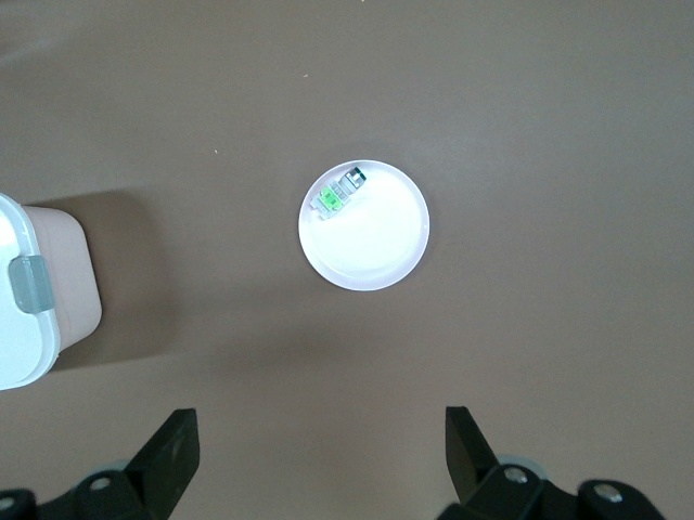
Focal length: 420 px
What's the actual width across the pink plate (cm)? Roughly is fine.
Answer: 19 centimeters
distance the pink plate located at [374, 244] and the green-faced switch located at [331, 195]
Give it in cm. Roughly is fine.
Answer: 10 centimeters
